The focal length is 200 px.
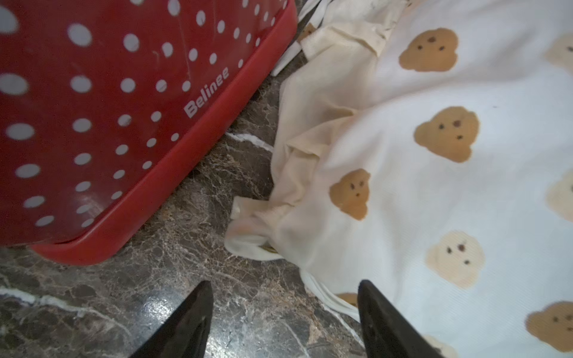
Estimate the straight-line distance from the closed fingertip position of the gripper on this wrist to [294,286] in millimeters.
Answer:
94

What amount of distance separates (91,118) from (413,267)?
172mm

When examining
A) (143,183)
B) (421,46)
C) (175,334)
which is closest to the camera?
(175,334)

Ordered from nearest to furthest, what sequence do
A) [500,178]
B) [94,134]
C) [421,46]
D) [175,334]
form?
[175,334] → [94,134] → [500,178] → [421,46]

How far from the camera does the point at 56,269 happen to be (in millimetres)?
149

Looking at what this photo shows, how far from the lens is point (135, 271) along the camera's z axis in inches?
6.23

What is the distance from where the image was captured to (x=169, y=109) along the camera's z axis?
117 mm

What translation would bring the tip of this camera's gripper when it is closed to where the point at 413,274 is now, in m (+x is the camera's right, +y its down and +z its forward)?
(0.072, 0.000, 0.017)

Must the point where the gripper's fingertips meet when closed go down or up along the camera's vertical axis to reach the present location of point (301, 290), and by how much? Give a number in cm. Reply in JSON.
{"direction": "down", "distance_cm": 4.4}

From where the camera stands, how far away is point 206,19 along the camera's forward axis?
10.5cm

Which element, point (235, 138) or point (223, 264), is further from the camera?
point (235, 138)

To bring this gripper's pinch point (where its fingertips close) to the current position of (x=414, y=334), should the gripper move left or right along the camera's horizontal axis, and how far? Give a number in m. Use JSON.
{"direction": "right", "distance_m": 0.042}

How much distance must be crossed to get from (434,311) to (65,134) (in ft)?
0.642

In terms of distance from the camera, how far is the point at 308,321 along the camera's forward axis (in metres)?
0.177

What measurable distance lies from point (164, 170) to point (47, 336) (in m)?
0.139

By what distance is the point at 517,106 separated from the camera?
0.112 m

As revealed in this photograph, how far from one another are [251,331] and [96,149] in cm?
16.3

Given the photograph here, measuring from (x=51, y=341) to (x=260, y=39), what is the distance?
25.9 cm

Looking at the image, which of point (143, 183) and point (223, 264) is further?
point (223, 264)

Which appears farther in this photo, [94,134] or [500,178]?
[500,178]

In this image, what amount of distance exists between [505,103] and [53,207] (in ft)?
0.788

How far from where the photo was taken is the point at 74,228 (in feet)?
0.368

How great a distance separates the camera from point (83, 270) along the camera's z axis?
0.499 feet

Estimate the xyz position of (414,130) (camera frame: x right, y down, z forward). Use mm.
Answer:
(85, -30, 132)

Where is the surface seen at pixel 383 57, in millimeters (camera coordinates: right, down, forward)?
(83, -96, 169)

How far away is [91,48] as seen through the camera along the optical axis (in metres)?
0.071

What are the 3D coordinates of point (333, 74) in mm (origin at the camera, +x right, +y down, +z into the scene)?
(44, -88, 182)
